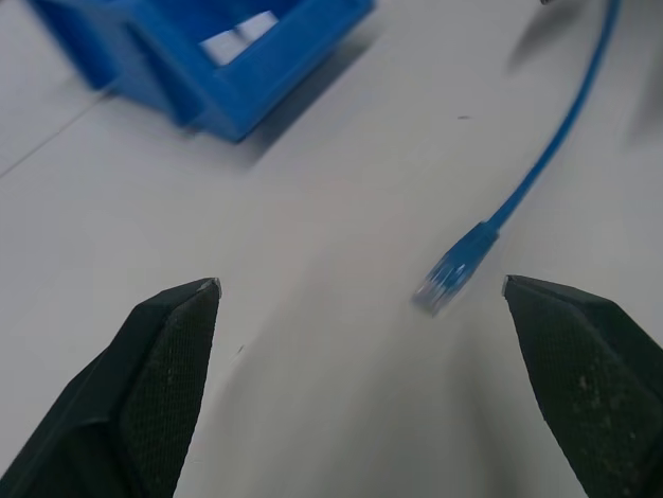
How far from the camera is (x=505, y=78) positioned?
21.4 cm

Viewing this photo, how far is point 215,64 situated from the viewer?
0.187 metres

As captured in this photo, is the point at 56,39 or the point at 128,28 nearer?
the point at 128,28

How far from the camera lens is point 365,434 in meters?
0.123

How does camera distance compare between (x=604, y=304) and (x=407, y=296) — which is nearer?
(x=604, y=304)

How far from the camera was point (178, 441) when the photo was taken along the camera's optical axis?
74 mm

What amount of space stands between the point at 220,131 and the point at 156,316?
0.157 meters

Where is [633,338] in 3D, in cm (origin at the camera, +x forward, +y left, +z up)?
(6.7, -4.9, -1.4)

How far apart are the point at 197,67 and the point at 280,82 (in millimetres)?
39

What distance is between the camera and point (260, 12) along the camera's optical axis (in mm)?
262

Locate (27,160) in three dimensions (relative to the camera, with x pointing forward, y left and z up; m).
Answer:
(0.257, 0.190, 0.055)

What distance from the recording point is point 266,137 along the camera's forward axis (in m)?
0.227

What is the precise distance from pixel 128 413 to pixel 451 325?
11.0 centimetres

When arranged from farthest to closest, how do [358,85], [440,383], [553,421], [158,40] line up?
1. [358,85]
2. [158,40]
3. [440,383]
4. [553,421]

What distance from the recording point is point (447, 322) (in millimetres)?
144

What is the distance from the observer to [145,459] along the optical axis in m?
0.062

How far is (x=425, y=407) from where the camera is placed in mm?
126

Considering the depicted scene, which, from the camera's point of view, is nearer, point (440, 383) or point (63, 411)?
point (63, 411)

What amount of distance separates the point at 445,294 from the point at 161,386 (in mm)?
105

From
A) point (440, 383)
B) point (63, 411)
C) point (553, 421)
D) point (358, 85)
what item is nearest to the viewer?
point (63, 411)

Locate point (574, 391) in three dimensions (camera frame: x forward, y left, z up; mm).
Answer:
(74, -44, -26)

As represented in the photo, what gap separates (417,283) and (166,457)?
0.108m
